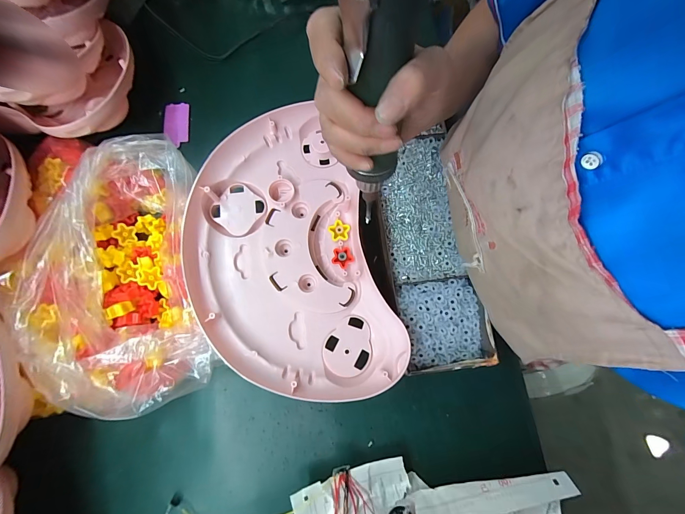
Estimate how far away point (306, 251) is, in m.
0.339
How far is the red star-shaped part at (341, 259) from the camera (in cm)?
37.8
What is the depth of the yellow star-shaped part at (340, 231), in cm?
38.6
